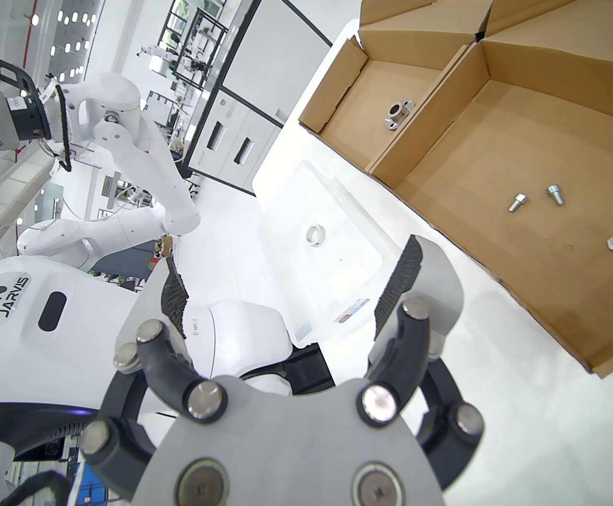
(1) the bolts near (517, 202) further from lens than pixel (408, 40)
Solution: no
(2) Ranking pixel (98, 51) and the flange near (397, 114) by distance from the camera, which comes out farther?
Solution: Pixel (98, 51), I'd say.
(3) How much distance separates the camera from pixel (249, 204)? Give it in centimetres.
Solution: I'd say 276.9 centimetres.
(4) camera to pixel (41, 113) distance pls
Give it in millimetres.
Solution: Approximately 268 millimetres.
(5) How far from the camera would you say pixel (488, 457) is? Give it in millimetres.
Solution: Somewhere near 208 millimetres.
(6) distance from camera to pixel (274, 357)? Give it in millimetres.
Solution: It's roughly 508 millimetres from the lens.
